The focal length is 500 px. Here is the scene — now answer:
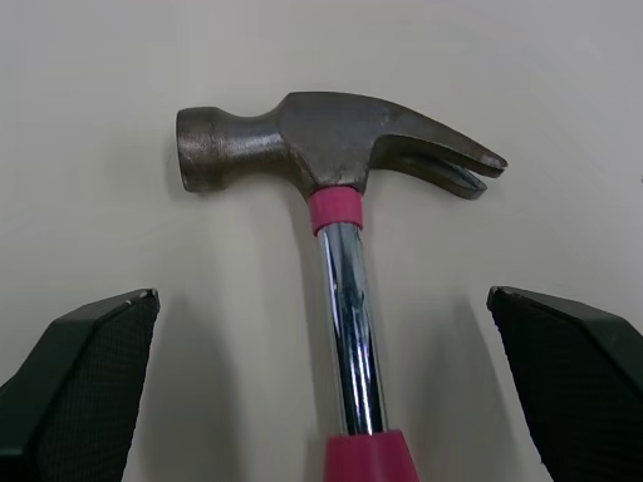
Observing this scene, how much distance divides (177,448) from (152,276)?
0.132ft

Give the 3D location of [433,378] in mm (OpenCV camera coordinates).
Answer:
(25, 31, 110)

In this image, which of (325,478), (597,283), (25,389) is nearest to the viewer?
(25,389)

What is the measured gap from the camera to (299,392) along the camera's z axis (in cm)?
10.8

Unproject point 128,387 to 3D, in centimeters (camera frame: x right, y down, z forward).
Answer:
(-3.3, 2.5, 8.2)

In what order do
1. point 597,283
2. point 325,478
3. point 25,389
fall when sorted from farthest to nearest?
point 597,283
point 325,478
point 25,389

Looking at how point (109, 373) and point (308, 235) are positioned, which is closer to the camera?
point (109, 373)

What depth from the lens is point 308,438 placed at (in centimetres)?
10.4

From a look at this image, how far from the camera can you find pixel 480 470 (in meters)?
0.102

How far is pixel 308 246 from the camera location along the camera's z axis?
0.120m

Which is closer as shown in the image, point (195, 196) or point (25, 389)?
point (25, 389)

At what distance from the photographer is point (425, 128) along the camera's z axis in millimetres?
119

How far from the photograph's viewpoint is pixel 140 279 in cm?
11.6

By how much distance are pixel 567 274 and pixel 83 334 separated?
106 mm

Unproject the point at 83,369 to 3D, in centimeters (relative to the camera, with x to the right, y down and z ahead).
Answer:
(-3.2, 1.8, 6.4)

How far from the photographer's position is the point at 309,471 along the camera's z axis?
10.2 cm

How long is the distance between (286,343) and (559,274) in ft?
0.217

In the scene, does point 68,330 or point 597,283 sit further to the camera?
point 597,283

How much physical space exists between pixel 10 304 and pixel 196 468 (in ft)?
0.192

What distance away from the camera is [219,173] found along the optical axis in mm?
119

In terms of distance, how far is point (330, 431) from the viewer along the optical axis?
0.105 metres

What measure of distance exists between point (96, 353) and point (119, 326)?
0.011 metres
